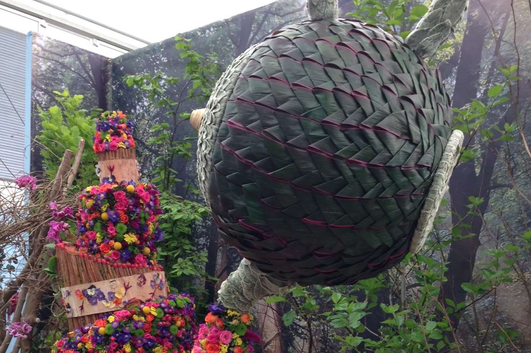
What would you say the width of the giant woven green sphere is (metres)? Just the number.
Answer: 0.95
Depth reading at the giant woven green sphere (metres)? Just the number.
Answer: 2.12
